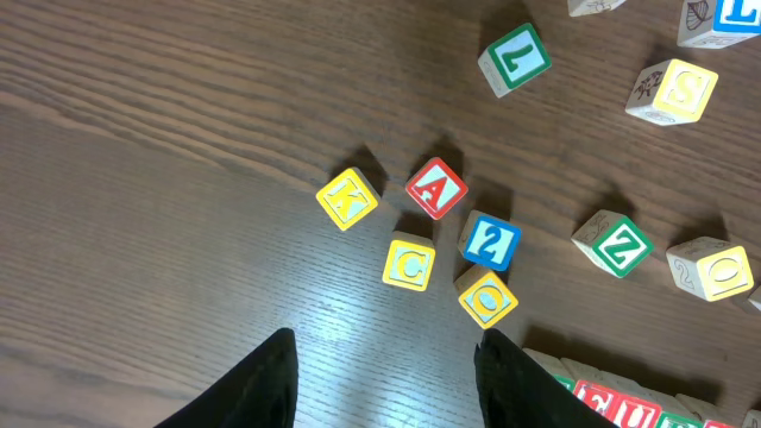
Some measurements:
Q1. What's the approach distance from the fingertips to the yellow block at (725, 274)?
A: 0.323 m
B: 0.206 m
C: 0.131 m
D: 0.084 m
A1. C: 0.131 m

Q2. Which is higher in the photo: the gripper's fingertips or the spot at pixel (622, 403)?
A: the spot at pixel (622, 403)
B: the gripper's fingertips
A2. B: the gripper's fingertips

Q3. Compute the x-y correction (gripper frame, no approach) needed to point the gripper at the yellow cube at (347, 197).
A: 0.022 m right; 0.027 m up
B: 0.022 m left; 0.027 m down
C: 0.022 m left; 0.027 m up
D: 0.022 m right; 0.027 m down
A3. B: 0.022 m left; 0.027 m down

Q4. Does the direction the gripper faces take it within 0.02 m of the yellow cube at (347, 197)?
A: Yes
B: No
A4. B: No

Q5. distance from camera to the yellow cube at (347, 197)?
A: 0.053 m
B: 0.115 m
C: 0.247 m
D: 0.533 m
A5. C: 0.247 m

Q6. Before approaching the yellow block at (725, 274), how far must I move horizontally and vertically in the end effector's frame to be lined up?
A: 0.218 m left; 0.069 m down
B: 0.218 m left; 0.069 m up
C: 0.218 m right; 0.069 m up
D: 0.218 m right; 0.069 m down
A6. D: 0.218 m right; 0.069 m down

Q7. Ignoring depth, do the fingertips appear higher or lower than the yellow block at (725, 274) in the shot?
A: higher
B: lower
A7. B: lower

